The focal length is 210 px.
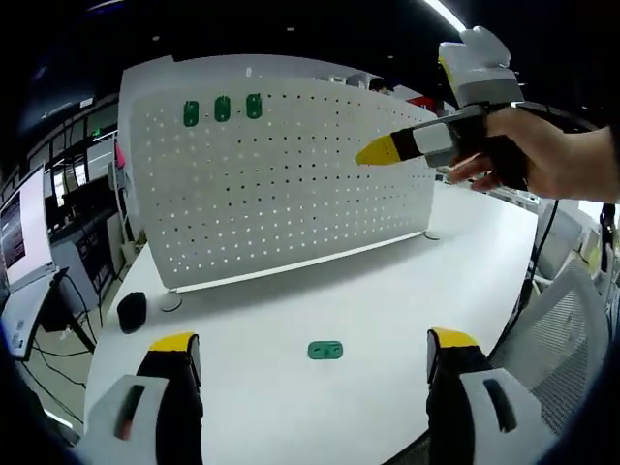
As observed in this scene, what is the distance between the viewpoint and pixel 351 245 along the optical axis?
464 millimetres

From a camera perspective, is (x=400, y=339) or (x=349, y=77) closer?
(x=400, y=339)

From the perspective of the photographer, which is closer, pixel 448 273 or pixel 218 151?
pixel 218 151

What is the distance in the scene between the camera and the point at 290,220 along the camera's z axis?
1.245 feet

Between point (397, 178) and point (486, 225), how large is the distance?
0.582 meters

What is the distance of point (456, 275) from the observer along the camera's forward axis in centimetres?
36.5

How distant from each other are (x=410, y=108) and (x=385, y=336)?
1.631ft

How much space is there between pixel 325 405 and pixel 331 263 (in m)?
0.298

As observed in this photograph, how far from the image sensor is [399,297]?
32.5 centimetres

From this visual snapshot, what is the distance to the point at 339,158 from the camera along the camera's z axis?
0.371 m

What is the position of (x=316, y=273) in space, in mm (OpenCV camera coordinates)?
(9, 69, 403)

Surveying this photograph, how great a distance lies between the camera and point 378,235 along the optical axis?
49.0 centimetres

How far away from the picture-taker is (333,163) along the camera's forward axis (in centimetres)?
37.0

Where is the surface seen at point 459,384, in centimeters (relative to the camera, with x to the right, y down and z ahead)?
(5.5, 5.4, 4.7)

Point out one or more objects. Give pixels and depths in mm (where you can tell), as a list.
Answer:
- white table [387,291]: 344 mm
- white pegboard [291,194]: 360 mm
- office chair [572,320]

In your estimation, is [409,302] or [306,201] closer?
[409,302]

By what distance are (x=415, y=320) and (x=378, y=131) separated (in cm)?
37.3

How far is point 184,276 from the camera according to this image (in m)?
0.331
